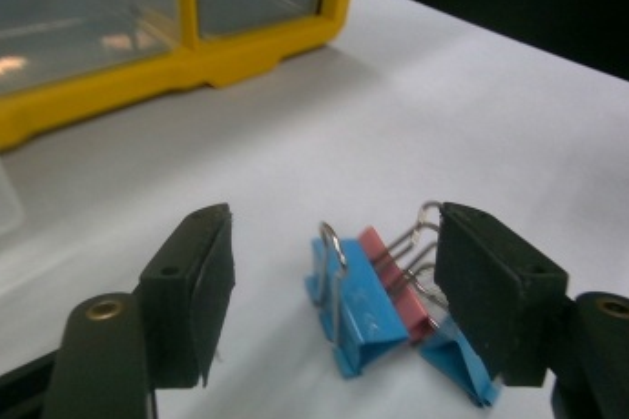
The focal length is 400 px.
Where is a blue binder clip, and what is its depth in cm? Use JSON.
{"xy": [365, 330], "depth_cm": 12.1}
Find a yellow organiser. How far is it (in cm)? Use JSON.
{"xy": [62, 53], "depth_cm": 19.4}
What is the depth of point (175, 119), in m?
0.23
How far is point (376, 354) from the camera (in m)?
0.13
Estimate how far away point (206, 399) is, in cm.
12.5
